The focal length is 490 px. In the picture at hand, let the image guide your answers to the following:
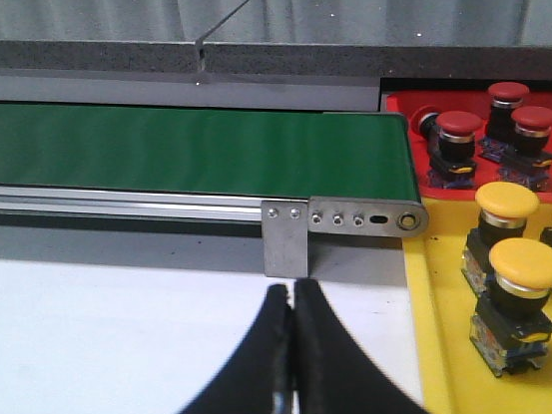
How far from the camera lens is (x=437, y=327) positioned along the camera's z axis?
11.95 inches

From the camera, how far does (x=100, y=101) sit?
0.679 metres

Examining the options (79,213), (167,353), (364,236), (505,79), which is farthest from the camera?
(505,79)

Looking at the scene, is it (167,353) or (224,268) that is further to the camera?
(224,268)

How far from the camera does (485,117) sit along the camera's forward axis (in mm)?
590

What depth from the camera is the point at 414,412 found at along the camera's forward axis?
6.5cm

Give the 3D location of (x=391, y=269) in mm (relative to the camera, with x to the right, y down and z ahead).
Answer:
(89, 48, 377)

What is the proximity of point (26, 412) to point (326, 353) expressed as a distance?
10.74 inches

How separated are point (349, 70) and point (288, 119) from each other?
17.4 centimetres

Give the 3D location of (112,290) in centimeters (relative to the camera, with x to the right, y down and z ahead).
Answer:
(-12.1, 6.2, 37.2)

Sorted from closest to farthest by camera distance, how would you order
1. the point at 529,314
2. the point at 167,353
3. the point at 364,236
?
the point at 529,314 → the point at 167,353 → the point at 364,236

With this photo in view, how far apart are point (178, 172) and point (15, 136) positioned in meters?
0.172

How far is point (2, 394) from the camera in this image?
30.2 centimetres

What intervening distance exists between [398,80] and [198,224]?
1.041 ft

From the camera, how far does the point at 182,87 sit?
0.644m

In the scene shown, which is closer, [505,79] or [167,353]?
[167,353]

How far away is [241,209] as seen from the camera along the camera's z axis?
1.145 ft

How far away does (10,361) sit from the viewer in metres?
0.322

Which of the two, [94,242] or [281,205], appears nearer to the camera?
[281,205]

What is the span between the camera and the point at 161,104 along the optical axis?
66.7 cm

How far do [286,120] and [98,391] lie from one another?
26.6 cm

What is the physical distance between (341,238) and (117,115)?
243 mm

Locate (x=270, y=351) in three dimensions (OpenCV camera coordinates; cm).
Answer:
(-0.1, 2.4, 8.3)
